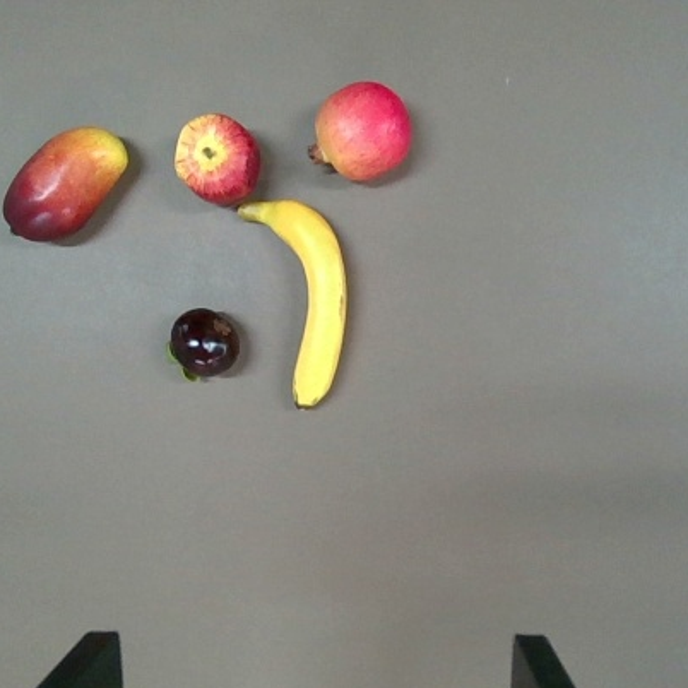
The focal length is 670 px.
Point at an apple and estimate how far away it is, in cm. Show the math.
Position in the image: (218, 154)
Endpoints: (180, 134), (256, 184)
Apparent size = sqrt((256 - 180)^2 + (184 - 134)^2) = 91 px
Actual size: about 7.0 cm
Distance from the camera = focal length * actual size / apparent size = 670 * 7.0 / 91 = 51.5 cm
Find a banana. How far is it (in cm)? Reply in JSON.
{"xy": [293, 221], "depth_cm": 57.1}
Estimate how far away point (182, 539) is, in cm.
65.4
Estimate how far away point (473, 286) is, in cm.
60.5
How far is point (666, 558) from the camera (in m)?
0.64
